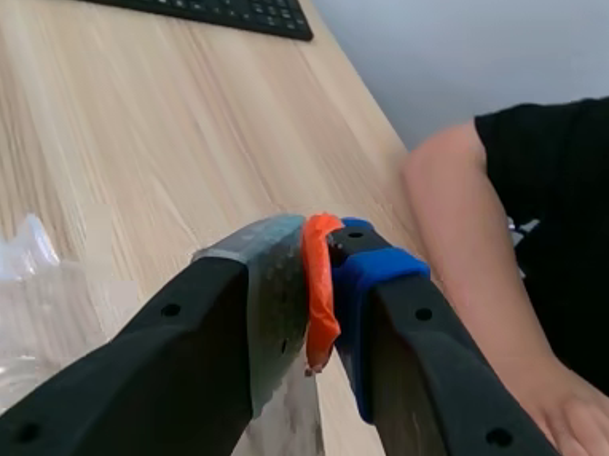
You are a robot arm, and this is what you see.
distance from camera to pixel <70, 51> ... 57.1cm
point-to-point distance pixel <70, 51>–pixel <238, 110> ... 15.5cm
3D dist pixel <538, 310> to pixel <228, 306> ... 62.9cm
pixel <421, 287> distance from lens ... 9.8cm
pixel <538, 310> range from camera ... 66.2cm
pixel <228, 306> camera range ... 9.8cm
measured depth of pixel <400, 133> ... 94.3cm
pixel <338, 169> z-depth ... 63.9cm
